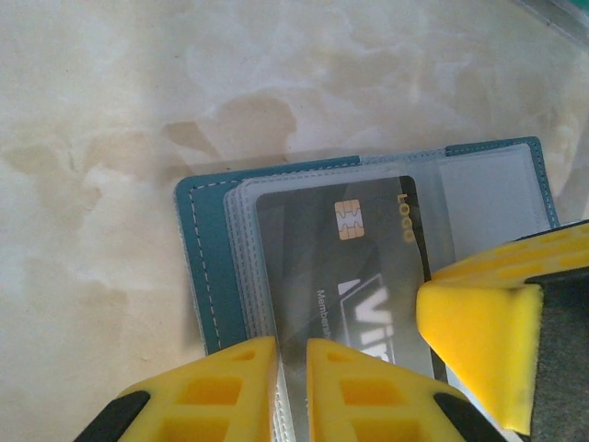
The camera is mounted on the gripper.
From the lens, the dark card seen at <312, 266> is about 3.9 inches away.
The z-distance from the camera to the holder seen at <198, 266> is 3.6 inches.
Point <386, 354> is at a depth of 4.2 inches.
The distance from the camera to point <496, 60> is 6.4 inches.
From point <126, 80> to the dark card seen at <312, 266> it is 2.7 inches.
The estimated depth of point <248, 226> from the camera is 3.7 inches.
